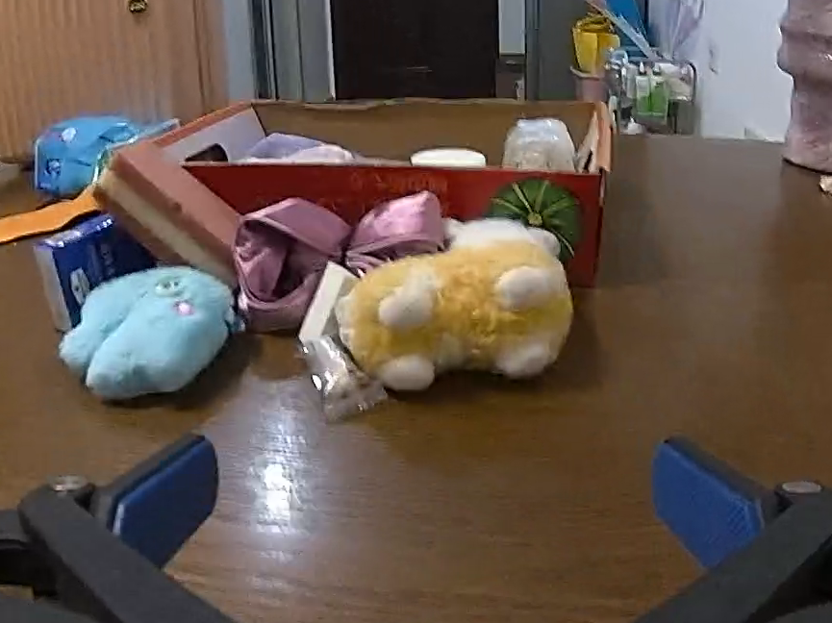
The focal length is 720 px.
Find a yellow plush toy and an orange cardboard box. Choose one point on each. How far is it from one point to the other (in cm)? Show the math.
Yellow plush toy: at (464, 311), depth ~ 30.0 cm
Orange cardboard box: at (325, 186), depth ~ 40.4 cm
Gap in the image plane ~ 10.0 cm
Depth gap = 40.4 - 30.0 = 10.4 cm
Total distance = sqrt(gap in the image plane**2 + depth gap**2) = sqrt(10.0**2 + 10.4**2) = 14.4 cm
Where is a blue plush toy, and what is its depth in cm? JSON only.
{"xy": [146, 327], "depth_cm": 30.6}
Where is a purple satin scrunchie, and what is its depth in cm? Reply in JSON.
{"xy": [331, 244], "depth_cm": 37.5}
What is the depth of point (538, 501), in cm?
24.5
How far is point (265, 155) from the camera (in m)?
0.58
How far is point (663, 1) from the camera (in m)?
2.49
